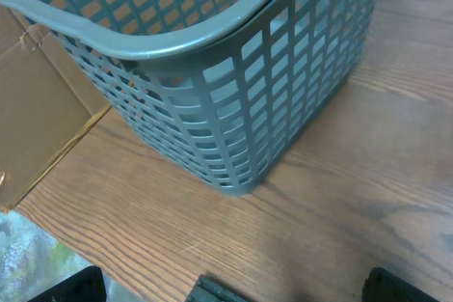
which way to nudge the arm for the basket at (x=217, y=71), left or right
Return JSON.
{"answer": "left"}
